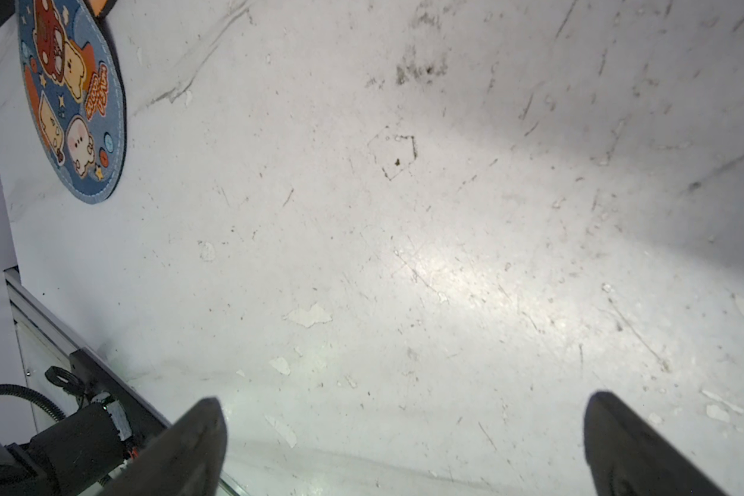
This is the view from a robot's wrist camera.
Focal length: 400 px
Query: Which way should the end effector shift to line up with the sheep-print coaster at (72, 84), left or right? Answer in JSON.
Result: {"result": "left"}
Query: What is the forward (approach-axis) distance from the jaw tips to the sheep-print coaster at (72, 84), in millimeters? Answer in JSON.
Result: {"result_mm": 256}
